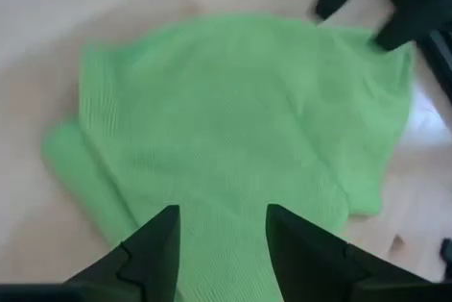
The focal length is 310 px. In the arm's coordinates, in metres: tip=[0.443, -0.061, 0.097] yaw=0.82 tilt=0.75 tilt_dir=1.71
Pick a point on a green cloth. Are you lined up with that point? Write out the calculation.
Green cloth: pixel (244, 111)
Spot straight below the gripper: (131, 226)
Offset right in the picture ≈ 0.079 m
Offset up in the picture ≈ 0.087 m
Picture right, in the arm's axes = (cos(yaw), sin(yaw)) = (cos(0.82), sin(0.82)) = (0.682, 0.731)
Picture up, in the arm's axes = (-sin(yaw), cos(yaw)) = (-0.731, 0.682)
Move = offset right · picture right + offset up · picture up = 0.079 · (0.682, 0.731) + 0.087 · (-0.731, 0.682) = (-0.010, 0.117) m
Goal = tip + move = (0.443, -0.061) + (-0.010, 0.117) = (0.433, 0.056) m
Length of the move = √((-0.010)² + 0.117²) = 0.117 m
Lined up (within 0.02 m)? 0.117 ≥ 0.02, so no
